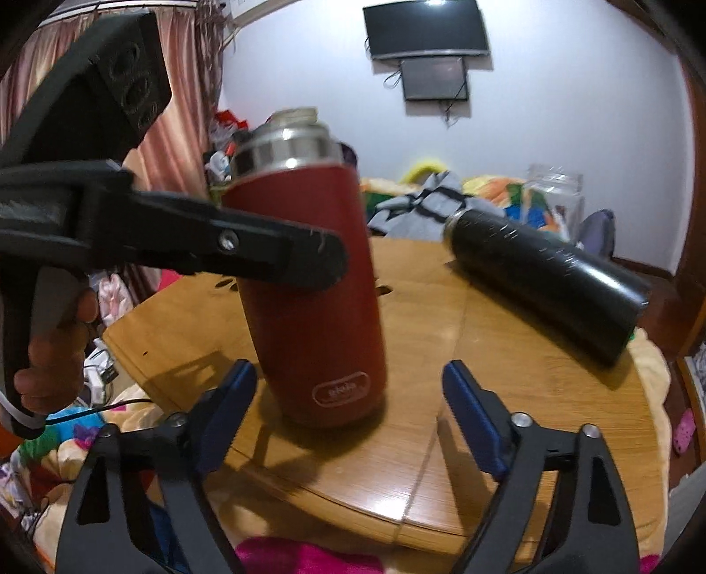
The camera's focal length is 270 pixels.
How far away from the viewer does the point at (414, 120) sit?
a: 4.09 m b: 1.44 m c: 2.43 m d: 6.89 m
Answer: b
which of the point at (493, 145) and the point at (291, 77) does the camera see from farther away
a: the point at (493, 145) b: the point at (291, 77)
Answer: b
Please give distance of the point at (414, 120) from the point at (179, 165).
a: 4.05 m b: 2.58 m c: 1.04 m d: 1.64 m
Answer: d
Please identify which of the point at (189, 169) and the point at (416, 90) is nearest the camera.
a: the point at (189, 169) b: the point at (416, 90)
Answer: b
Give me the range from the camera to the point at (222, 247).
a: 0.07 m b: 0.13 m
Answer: a
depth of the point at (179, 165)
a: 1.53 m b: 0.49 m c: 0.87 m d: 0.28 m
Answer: a
